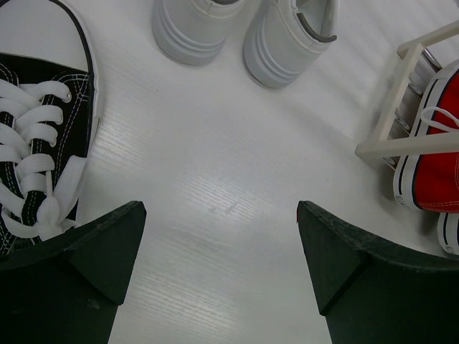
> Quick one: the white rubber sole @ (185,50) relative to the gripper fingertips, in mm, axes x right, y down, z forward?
[-36, -129, 101]
